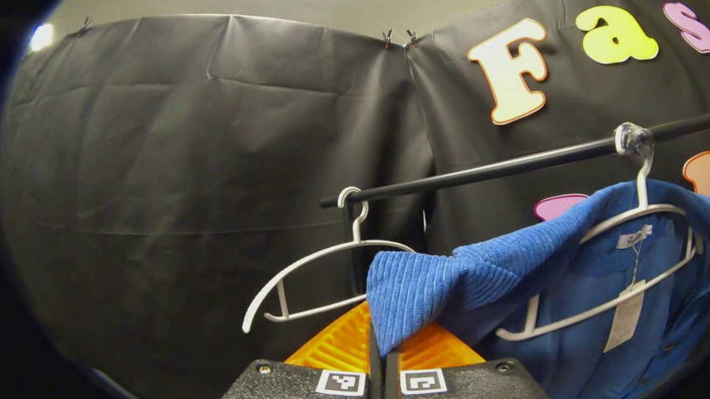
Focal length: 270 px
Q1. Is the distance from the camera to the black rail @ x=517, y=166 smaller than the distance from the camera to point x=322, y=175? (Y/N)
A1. Y.

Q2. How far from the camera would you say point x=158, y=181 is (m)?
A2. 0.398 m.

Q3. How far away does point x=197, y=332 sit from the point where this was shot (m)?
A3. 0.377 m.

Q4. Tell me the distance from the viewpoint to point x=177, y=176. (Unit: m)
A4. 0.422 m.

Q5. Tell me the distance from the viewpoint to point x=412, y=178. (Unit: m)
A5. 0.739 m.

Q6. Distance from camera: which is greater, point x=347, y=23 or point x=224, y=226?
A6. Point x=347, y=23.

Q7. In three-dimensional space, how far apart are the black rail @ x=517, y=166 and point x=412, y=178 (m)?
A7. 0.525 m.

